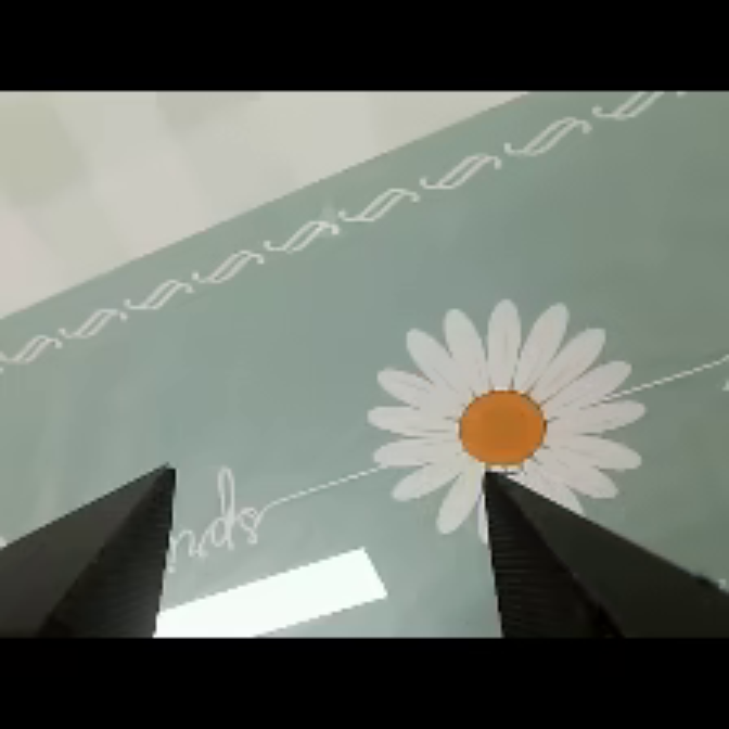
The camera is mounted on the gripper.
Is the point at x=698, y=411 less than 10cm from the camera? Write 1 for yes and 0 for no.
0
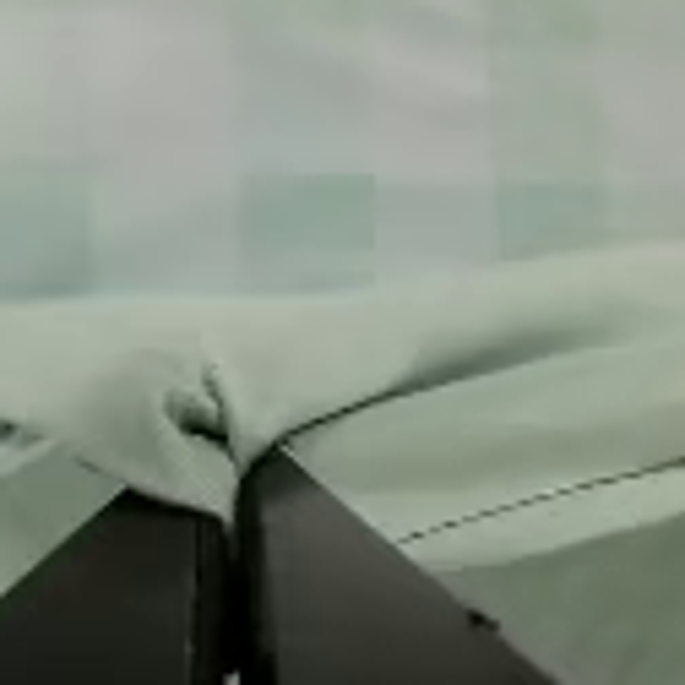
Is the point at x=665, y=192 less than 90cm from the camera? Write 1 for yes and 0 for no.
1
